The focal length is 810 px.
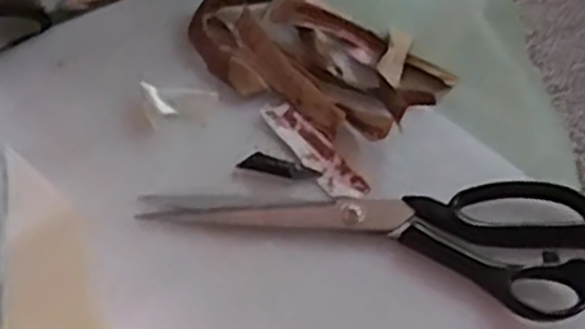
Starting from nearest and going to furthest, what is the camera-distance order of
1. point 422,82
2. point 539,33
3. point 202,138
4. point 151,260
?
point 151,260 → point 202,138 → point 422,82 → point 539,33

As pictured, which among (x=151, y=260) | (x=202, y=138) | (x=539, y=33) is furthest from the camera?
(x=539, y=33)

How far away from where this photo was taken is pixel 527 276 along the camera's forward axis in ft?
1.245

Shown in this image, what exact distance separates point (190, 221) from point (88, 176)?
60 mm

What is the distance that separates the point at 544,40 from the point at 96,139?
144.1 centimetres

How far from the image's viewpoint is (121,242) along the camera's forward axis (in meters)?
0.385

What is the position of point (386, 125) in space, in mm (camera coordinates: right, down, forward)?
(49, -20, 425)

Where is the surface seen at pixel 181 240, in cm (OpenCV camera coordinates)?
(-5.2, 3.5, 38.3)

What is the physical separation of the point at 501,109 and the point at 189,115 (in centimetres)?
19.7

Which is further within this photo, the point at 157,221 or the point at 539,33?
the point at 539,33

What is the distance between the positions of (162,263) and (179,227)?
0.018 metres

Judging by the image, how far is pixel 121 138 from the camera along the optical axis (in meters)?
0.420

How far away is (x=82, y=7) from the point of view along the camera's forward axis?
1.634ft

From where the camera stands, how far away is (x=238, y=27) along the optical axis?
0.477m

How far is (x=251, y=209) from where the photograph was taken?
395 millimetres

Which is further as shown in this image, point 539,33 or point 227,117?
point 539,33

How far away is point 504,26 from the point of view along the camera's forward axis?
57.0cm

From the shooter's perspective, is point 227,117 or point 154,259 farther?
point 227,117

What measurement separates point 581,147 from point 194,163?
121.6 centimetres

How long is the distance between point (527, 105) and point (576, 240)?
14.1 cm

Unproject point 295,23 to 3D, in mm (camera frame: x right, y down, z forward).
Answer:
(2, -84, 486)

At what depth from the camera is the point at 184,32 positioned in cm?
47.3

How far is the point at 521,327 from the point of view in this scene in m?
0.363
